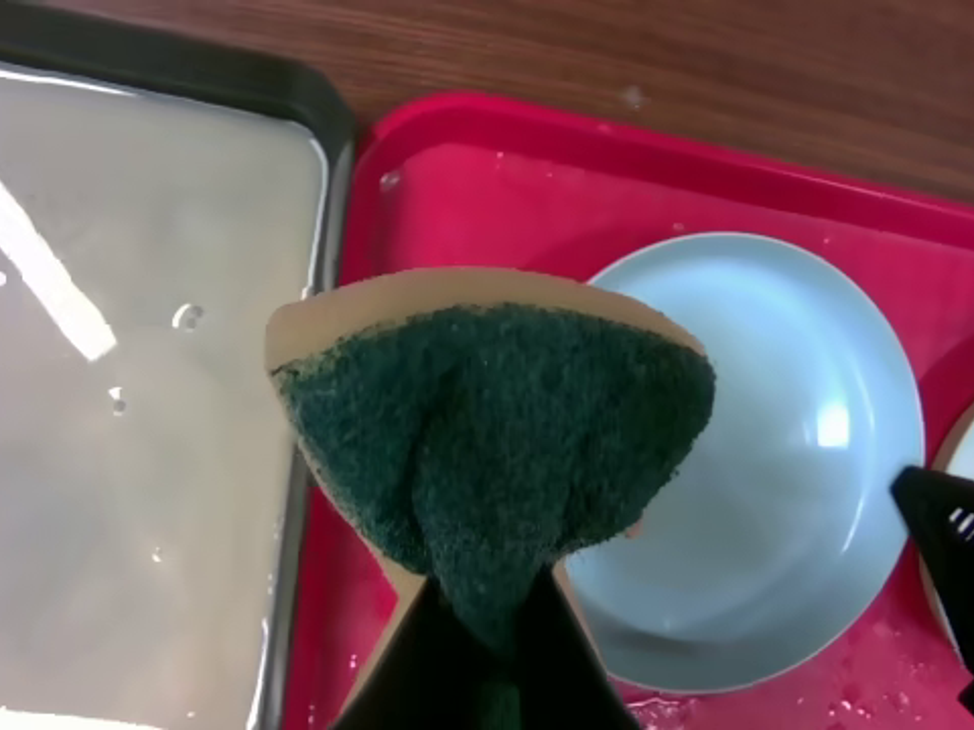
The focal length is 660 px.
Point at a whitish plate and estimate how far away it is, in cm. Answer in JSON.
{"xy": [747, 576], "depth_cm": 29.1}
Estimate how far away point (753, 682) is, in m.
0.277
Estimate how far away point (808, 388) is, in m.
0.288
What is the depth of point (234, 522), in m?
0.240
